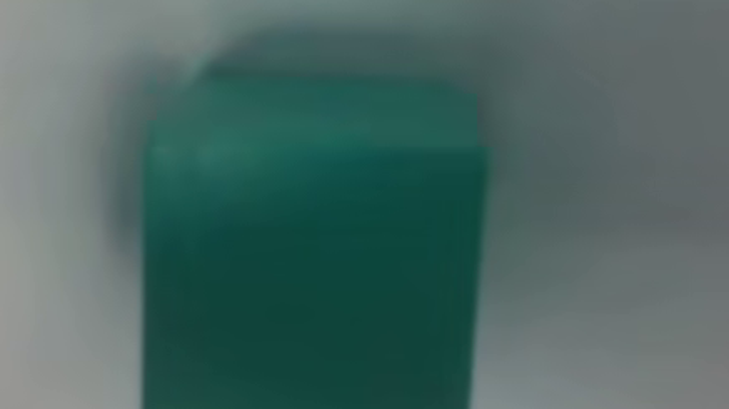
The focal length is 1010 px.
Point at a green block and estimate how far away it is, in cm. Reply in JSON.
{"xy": [314, 202], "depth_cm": 12.1}
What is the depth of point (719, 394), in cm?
15.7
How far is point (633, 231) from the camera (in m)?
0.15
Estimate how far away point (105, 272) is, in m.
0.15
